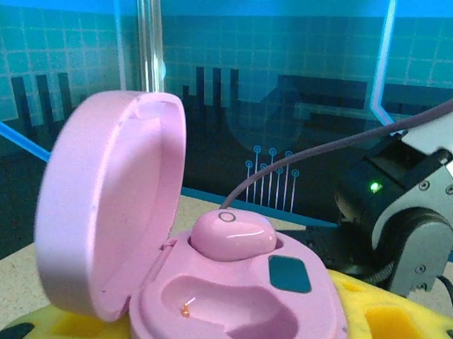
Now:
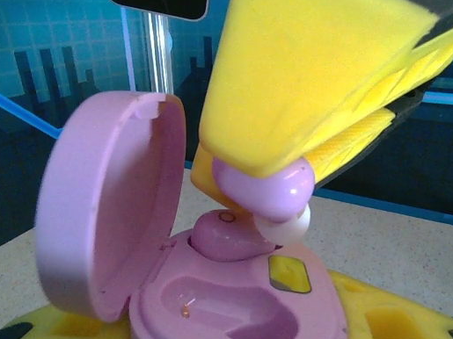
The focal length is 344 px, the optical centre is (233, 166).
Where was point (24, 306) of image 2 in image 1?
hidden
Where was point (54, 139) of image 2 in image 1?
[45, 161]
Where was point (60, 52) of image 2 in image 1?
[56, 78]
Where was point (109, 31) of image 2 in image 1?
[105, 58]
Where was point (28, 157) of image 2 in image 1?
[18, 180]
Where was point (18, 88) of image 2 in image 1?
[13, 112]
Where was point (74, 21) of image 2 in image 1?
[71, 49]
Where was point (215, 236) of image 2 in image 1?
moved
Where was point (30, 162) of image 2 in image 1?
[19, 185]
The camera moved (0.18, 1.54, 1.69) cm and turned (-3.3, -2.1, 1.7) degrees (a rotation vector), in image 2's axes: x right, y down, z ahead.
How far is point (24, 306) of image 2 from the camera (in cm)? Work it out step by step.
Match in image 1: hidden, so can't triangulate
Depth ≈ 44.0 cm
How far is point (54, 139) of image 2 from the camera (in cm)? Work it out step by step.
Match in image 1: (45, 161)
Lens distortion: small
With the camera's turn undone = (45, 161) rotated by (3.3, 2.1, -1.7) degrees = (60, 147)
Parallax in y = 147 - 139 = 8 px, too small to triangulate
Depth ≈ 61.8 cm
